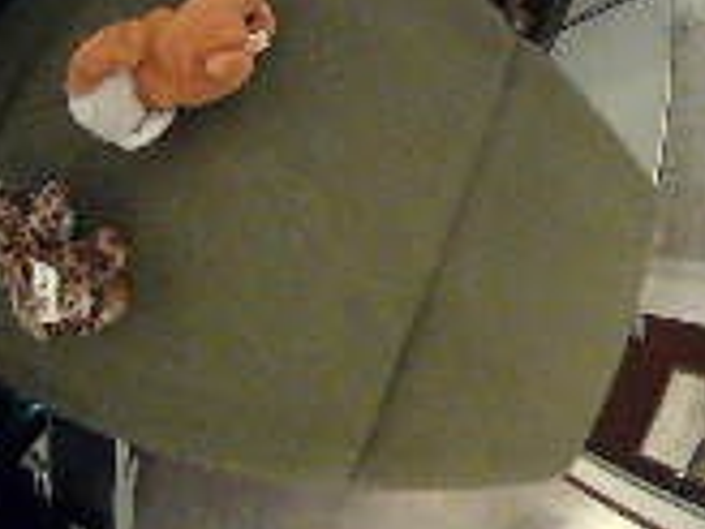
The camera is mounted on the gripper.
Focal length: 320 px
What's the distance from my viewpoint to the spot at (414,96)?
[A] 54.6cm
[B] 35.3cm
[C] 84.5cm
[B]
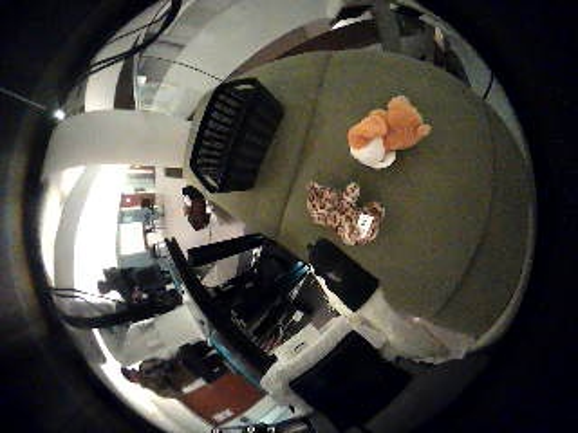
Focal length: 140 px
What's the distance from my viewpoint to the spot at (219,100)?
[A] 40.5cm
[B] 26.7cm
[A]
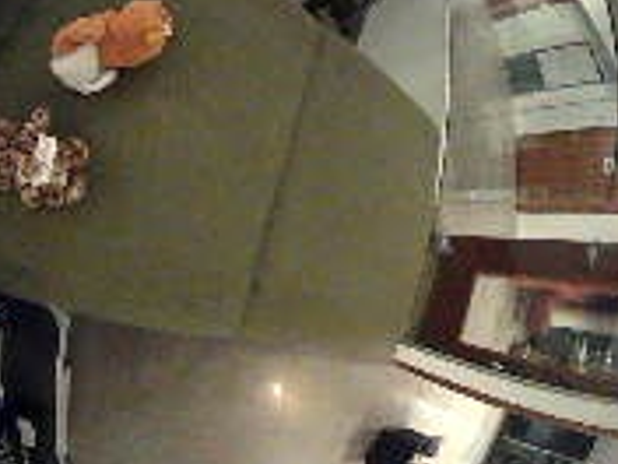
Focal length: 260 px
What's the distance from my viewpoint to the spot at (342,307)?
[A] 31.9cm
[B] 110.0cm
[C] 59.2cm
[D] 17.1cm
[C]
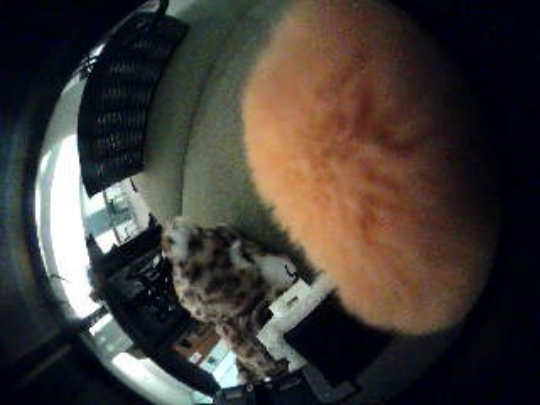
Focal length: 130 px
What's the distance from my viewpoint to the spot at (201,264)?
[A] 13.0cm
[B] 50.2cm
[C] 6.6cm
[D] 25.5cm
[C]
